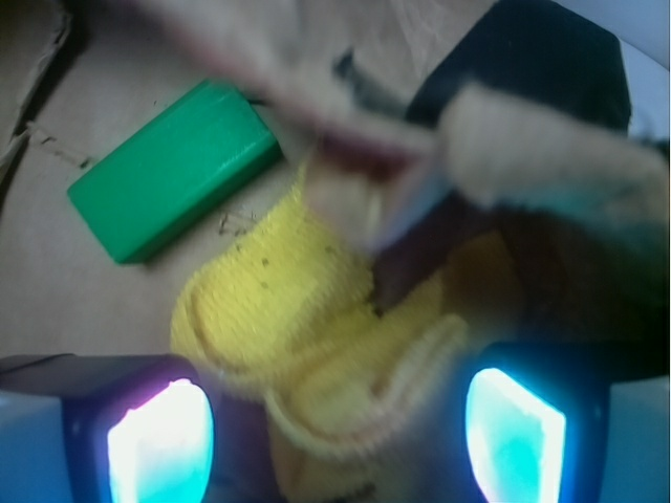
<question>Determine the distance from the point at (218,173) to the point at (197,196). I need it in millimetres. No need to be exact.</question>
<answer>9 millimeters.</answer>
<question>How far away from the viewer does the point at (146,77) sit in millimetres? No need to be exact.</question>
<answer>114 millimeters.</answer>
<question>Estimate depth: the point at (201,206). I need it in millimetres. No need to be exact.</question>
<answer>105 millimeters.</answer>
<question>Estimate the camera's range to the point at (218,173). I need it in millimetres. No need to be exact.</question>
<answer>101 millimeters.</answer>
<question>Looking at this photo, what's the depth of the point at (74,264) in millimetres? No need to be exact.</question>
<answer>113 millimeters.</answer>
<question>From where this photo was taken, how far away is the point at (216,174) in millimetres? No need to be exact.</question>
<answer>101 millimeters.</answer>
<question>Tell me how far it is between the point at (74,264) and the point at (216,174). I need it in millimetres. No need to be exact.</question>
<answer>60 millimeters.</answer>
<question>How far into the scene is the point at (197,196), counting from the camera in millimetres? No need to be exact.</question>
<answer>101 millimeters.</answer>
